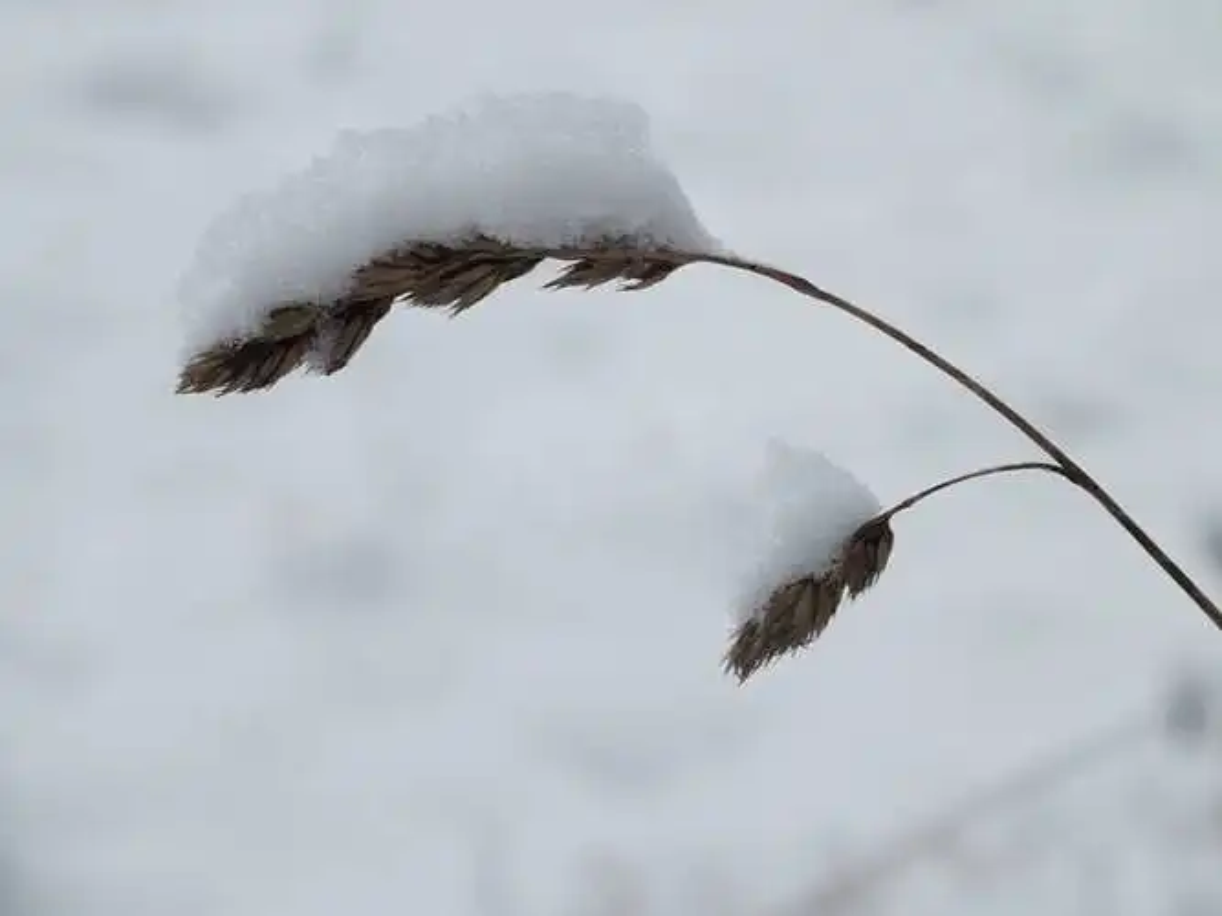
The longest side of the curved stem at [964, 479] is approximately 0.7 in.
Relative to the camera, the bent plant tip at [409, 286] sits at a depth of 7.0 in.
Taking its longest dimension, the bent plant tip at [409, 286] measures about 1.7 in.
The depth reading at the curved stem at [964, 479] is 7.4 in.
